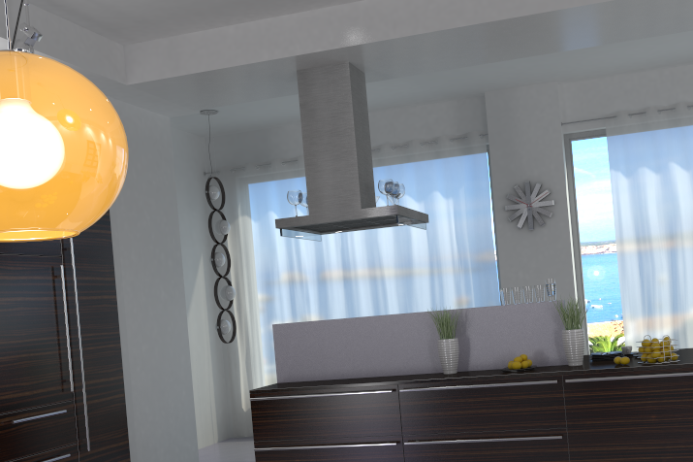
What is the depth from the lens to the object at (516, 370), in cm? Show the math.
Edge pixels: (501, 370), (535, 369)
True span parallel to the image plane ≈ 22.5 cm
Span in the image = √((535 − 501)² + (370 − 369)²) = 34 px
Focal length ≈ 860 px
Depth = focal length × true span ÷ span in the image = 860 × 22.5 ÷ 34 = 569.1 cm
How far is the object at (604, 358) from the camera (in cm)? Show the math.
Edge pixels: (590, 356), (622, 356)
True span parallel to the image plane ≈ 22.4 cm
Span in the image = 622 − 590 = 32 px
Depth = focal length × true span ÷ span in the image = 860 × 22.4 ÷ 32 = 602.0 cm
